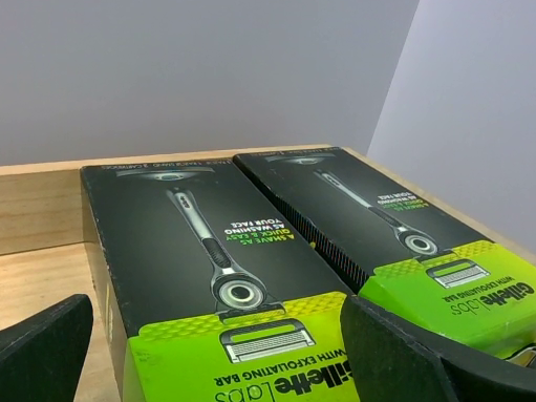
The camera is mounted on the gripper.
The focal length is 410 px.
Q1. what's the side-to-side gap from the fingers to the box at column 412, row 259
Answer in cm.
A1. 10.1 cm right

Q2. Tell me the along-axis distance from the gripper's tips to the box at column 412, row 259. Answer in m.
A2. 0.045 m

